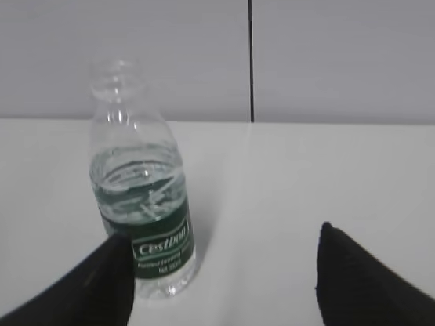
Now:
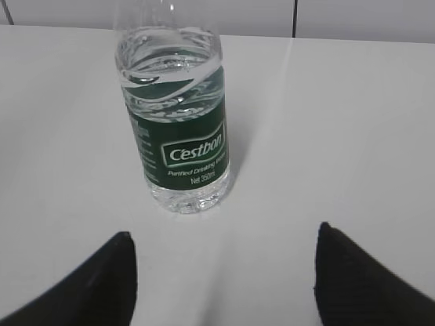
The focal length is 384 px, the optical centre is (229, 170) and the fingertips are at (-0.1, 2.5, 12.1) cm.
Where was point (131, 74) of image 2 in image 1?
[103, 186]
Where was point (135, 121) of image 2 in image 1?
[107, 224]
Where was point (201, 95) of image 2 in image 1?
[167, 197]
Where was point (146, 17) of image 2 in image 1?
[115, 137]
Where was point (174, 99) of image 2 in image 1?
[142, 203]
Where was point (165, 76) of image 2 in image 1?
[134, 185]
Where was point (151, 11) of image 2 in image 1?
[118, 131]
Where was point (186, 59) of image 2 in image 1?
[153, 167]
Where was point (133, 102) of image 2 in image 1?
[105, 208]
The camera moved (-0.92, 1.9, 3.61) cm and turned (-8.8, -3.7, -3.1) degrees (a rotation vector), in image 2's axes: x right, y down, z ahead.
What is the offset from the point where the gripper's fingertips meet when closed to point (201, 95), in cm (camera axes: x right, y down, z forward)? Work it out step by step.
Same point in image 1: (167, 197)
Lens distortion: small
Corrected for the turn = (167, 197) rotated by (8.8, 3.7, 3.1) degrees = (192, 135)
Parallax in y = 135 − 95 = 40 px
Pixels from centre = 135 − 170 = -35 px
Depth = (focal length × move down − pixels from centre × move ahead) ÷ parallax = (384 × 1.9 − (-35) × 3.61) ÷ 40 = (729.6 − (-126.35)) ÷ 40 = 855.95 ÷ 40 = 21.4 cm
Right of the camera = (x − centre x) × depth ÷ focal length = (201 − 229) × 21.4 ÷ 384 = -1.6 cm
Down from the camera = (y − centre y) × depth ÷ focal length = (95 − 170) × 21.4 ÷ 384 = -4.2 cm
Offset = (right, down, depth) − fingertips = (-1.6, -4.2, 21.4) − (-0.1, 2.5, 12.1) = (-1.5, -6.7, 9.3) cm
Would closing now pinch that exact spot? no
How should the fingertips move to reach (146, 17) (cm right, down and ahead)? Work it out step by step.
Same point in image 1: (115, 137)
Lens distortion: small
Corrected for the turn = (115, 137) rotated by (8.8, 3.7, 3.1) degrees = (142, 72)
Parallax in y = 72 − 17 = 55 px
Pixels from centre = 72 − 170 = -98 px
Depth = (focal length × move down − pixels from centre × move ahead) ÷ parallax = (384 × 1.9 − (-98) × 3.61) ÷ 55 = (729.6 − (-353.78)) ÷ 55 = 1083.38 ÷ 55 = 19.7 cm
Right of the camera = (x − centre x) × depth ÷ focal length = (146 − 229) × 19.7 ÷ 384 = -4.3 cm
Down from the camera = (y − centre y) × depth ÷ focal length = (17 − 170) × 19.7 ÷ 384 = -7.8 cm
Offset = (right, down, depth) − fingertips = (-4.3, -7.8, 19.7) − (-0.1, 2.5, 12.1) = (-4.2, -10.3, 7.6) cm
Would closing now pinch that exact spot? no
